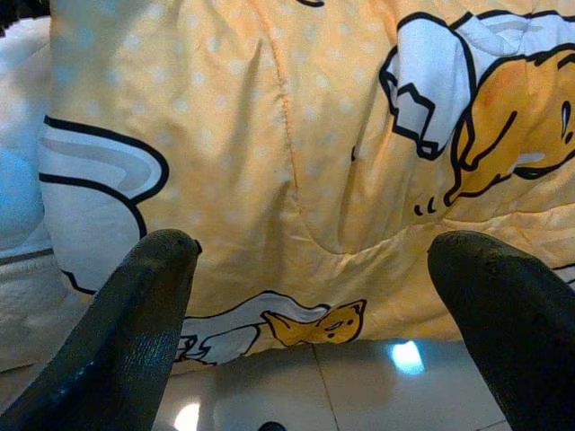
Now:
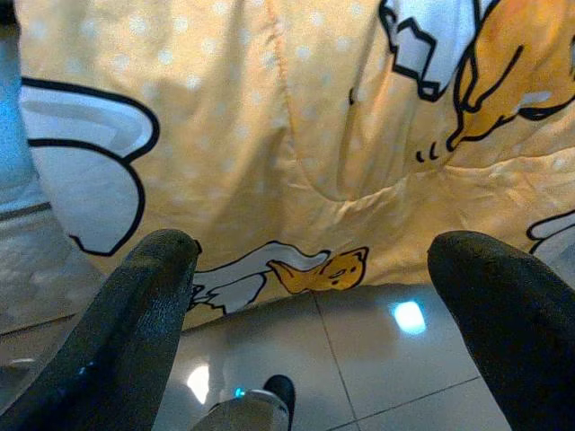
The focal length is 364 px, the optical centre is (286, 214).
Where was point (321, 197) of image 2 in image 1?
[321, 250]
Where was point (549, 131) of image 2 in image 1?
[544, 189]
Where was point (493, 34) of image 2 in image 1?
[488, 100]
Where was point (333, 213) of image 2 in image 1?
[333, 266]
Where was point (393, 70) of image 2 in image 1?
[393, 130]
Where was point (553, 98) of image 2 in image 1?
[547, 159]
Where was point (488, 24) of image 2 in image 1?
[483, 91]
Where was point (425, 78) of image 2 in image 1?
[424, 138]
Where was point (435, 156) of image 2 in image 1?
[433, 210]
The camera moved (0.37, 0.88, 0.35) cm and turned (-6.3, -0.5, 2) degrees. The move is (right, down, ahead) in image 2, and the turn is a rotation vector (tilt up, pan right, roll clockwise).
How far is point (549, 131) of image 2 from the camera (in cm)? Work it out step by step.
Match in image 1: (544, 189)
Lens distortion: small
Without the rotation = (544, 189) rotated by (6.3, 0.5, -2) degrees = (551, 139)
Disparity in y = 139 - 131 = 8 px, too small to triangulate
Depth by eye ~ 33.7 cm
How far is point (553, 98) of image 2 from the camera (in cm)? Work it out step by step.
Match in image 1: (547, 159)
Lens distortion: small
Without the rotation = (547, 159) rotated by (6.3, 0.5, -2) degrees = (556, 107)
Disparity in y = 107 - 98 = 9 px, too small to triangulate
Depth by eye ~ 32.0 cm
